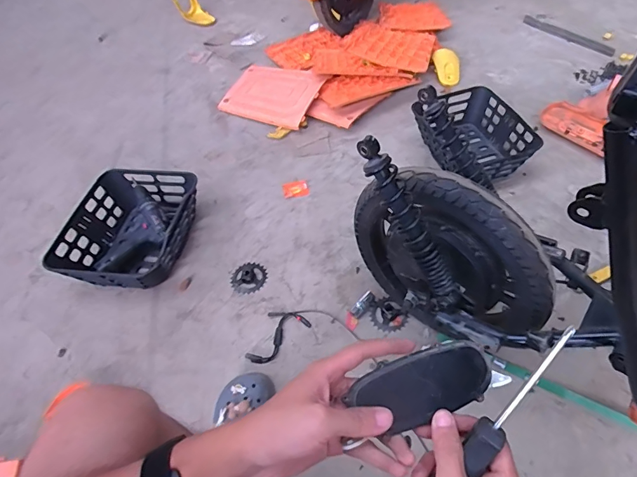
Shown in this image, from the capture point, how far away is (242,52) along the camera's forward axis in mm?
1819

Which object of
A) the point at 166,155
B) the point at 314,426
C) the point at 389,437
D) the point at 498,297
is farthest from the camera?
the point at 166,155

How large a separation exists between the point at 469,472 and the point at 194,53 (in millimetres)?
1869

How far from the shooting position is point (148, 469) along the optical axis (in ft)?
1.03

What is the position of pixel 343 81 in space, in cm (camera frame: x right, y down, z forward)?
(9.2, -55.7, 144.0)

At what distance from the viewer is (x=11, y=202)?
3.972 feet

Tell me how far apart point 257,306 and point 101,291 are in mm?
384

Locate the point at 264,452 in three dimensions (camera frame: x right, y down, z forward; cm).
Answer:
(-3.8, 15.3, 29.8)

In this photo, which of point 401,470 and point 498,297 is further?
point 498,297

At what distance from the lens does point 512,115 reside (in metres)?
1.20

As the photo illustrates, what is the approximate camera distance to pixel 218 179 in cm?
126.3

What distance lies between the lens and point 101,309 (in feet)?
3.25

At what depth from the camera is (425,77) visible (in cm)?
144.3

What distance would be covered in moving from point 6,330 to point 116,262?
0.839 ft

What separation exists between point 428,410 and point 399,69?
4.353ft

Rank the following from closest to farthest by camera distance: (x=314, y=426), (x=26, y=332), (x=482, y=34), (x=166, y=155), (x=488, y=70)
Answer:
1. (x=314, y=426)
2. (x=26, y=332)
3. (x=166, y=155)
4. (x=488, y=70)
5. (x=482, y=34)

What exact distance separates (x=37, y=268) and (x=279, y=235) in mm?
588

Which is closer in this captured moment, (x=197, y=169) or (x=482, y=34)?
(x=197, y=169)

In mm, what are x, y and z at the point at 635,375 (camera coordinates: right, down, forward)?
(373, 161, 444)

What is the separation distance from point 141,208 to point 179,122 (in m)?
0.45

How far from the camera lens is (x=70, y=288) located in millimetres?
1043

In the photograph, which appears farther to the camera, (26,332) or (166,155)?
(166,155)

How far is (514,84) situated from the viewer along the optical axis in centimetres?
146.0
